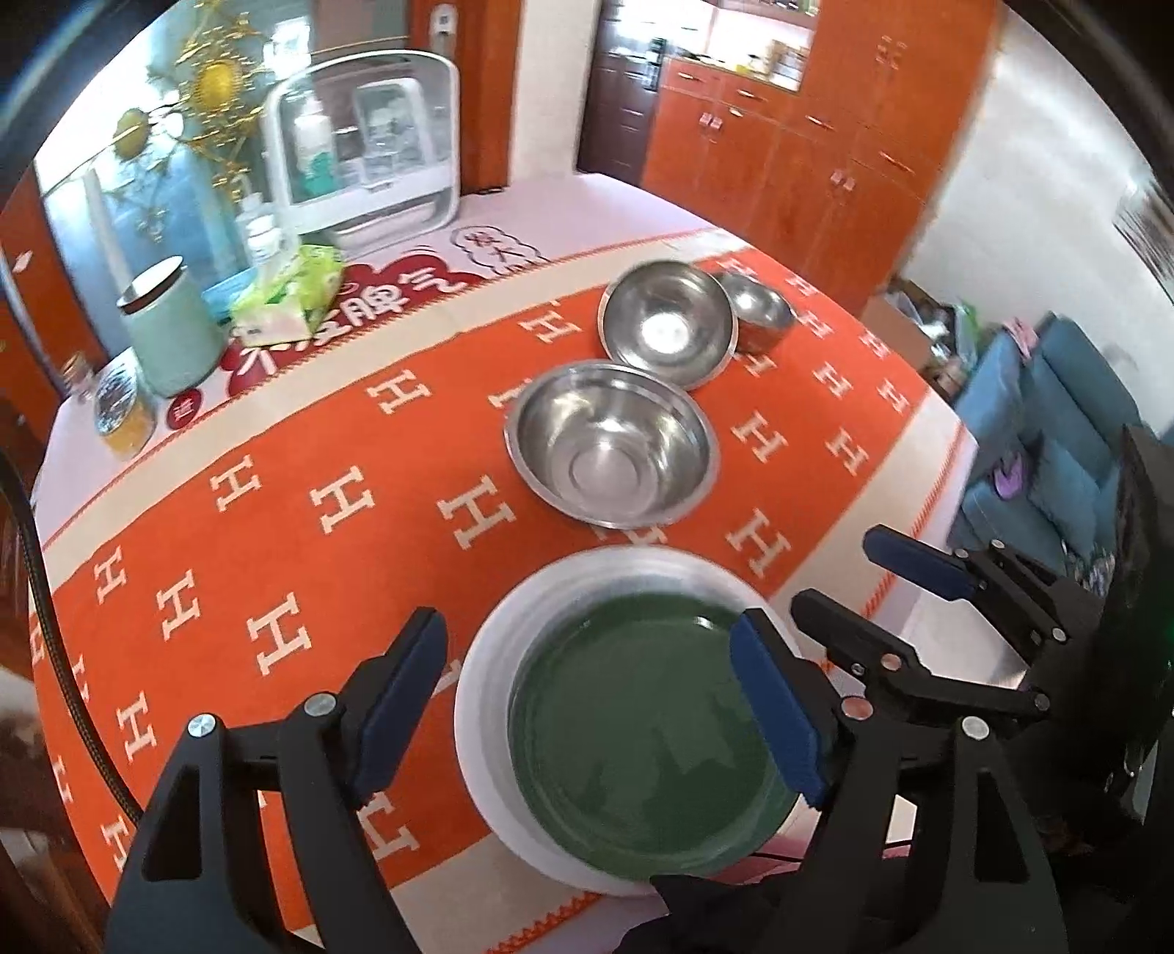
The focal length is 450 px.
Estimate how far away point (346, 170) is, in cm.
41.4
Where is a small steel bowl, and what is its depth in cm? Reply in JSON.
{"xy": [613, 445], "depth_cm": 37.2}
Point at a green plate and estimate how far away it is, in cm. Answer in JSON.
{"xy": [588, 713], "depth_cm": 23.6}
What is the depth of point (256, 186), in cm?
39.3
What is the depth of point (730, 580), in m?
0.30
